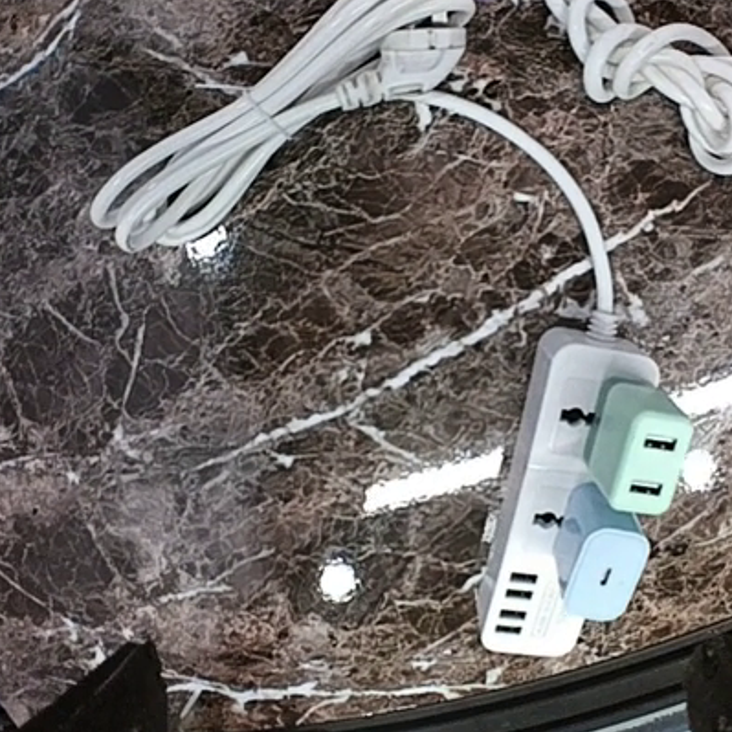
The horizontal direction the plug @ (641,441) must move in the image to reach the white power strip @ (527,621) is left.
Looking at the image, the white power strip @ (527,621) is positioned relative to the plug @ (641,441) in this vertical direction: down.
